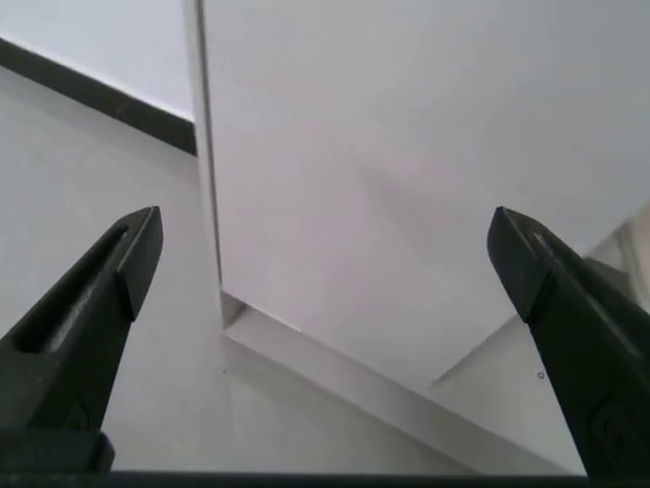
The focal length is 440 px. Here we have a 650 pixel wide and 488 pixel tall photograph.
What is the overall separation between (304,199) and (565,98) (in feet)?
0.667

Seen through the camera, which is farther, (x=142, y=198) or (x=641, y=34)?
(x=142, y=198)

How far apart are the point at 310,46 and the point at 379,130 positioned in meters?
0.069

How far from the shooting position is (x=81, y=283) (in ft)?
0.300

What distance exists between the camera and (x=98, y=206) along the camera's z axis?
2.527 feet

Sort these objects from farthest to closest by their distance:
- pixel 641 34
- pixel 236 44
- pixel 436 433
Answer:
pixel 436 433, pixel 236 44, pixel 641 34

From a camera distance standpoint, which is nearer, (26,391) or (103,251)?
(26,391)

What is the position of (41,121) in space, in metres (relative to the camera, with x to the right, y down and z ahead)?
(-0.569, -0.246, 0.845)

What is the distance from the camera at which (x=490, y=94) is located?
0.817ft

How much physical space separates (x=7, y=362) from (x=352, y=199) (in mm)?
295

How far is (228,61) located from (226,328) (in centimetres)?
47.1

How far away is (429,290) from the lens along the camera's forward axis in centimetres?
39.6

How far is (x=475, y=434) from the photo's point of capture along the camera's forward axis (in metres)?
0.662

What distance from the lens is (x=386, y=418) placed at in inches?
26.18

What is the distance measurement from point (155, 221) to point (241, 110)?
230mm

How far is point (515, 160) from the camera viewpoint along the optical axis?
0.272 metres

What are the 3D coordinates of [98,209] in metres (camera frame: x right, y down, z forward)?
(-0.408, -0.063, 0.767)

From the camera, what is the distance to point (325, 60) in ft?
0.894

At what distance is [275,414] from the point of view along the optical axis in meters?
0.650

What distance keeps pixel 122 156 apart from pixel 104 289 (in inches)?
32.86

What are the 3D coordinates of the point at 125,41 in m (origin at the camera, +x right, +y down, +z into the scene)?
(-0.340, -0.345, 0.725)

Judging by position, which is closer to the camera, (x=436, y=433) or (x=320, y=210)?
(x=320, y=210)

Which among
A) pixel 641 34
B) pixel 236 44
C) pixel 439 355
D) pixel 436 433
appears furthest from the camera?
pixel 436 433
